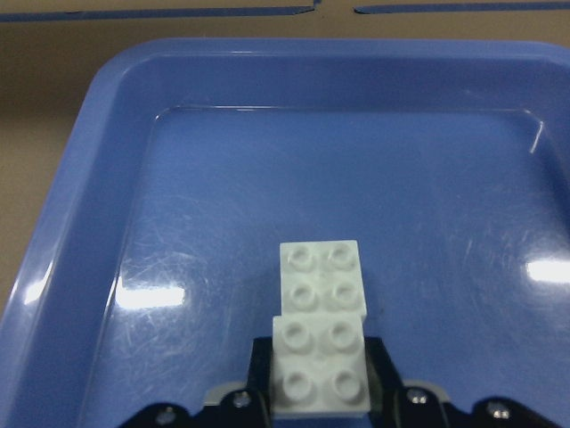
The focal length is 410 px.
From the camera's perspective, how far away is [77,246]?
0.170m

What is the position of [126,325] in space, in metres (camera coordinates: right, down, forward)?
(-0.069, 0.048, 0.174)

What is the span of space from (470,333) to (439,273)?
1.11 inches

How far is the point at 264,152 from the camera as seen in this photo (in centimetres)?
22.3

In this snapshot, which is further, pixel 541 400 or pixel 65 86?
pixel 65 86

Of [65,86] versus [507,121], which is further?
[65,86]

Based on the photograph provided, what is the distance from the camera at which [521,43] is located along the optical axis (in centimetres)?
22.3

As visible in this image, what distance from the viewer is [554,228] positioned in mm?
197

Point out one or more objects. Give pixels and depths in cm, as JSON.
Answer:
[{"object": "blue tray", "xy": [89, 143], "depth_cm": 19.0}]

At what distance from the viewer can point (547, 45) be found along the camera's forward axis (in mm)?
221

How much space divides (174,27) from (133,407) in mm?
242

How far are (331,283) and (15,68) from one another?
251mm

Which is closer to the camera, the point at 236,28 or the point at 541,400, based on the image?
the point at 541,400

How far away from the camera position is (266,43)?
22.4 cm

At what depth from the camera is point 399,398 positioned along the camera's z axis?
0.109 m

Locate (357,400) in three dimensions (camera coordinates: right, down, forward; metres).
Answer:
(0.021, 0.060, 0.131)

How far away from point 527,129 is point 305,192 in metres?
0.132

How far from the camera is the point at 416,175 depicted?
0.703 feet
